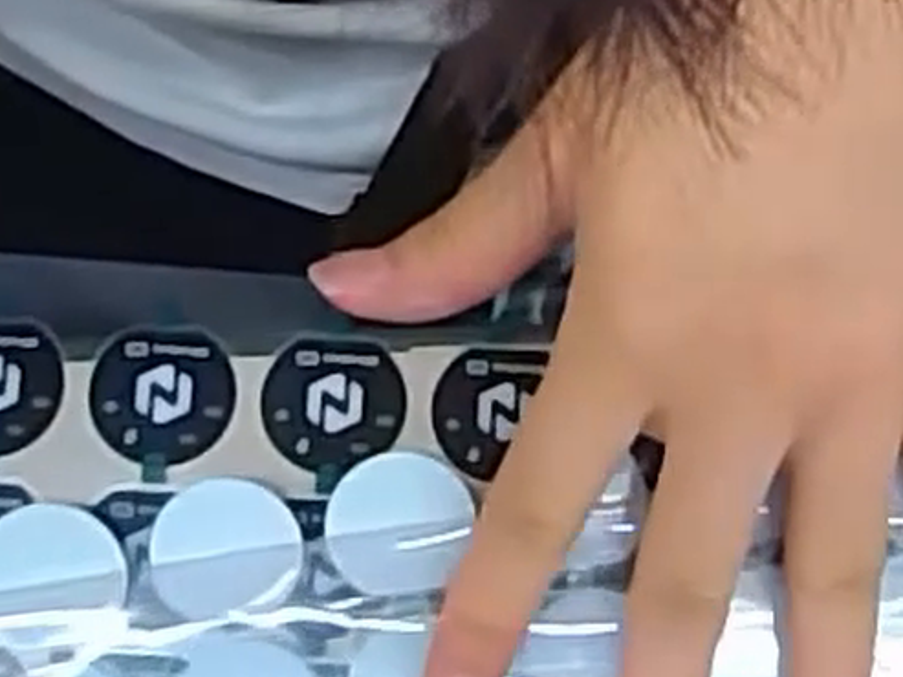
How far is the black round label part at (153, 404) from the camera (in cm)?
24.9
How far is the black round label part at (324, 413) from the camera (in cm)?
24.9
